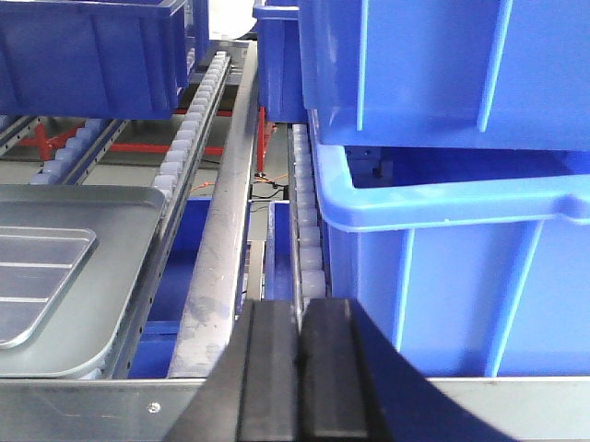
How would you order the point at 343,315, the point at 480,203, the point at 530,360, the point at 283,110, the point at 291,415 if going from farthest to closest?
the point at 283,110, the point at 530,360, the point at 480,203, the point at 343,315, the point at 291,415

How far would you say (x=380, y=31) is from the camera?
24.7 centimetres

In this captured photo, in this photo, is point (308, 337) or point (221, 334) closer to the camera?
point (308, 337)

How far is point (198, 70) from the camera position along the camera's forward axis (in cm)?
100.6

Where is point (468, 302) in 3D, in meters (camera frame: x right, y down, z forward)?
(0.103, 0.057, 0.272)

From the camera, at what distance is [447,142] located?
28.1 cm

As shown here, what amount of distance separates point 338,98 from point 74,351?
243 millimetres

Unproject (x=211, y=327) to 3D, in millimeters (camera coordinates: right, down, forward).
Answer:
(-57, 83, 312)

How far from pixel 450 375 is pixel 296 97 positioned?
0.460m

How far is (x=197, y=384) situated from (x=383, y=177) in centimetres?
38.8

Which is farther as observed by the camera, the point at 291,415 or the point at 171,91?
the point at 171,91

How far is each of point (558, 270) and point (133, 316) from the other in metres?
0.301

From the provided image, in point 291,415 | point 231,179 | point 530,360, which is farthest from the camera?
point 231,179

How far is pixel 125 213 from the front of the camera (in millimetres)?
465

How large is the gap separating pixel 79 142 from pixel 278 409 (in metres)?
0.642

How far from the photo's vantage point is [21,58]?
2.087 ft

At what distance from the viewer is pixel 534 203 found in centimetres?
22.4

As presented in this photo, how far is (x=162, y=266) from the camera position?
0.440 meters

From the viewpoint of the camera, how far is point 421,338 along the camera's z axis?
0.287 metres

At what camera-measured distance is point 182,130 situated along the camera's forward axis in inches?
26.47

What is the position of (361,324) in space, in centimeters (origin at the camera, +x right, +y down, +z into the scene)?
(1.4, 2.6, 9.9)

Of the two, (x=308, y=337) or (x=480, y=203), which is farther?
(x=480, y=203)

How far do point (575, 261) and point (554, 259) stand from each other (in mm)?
12
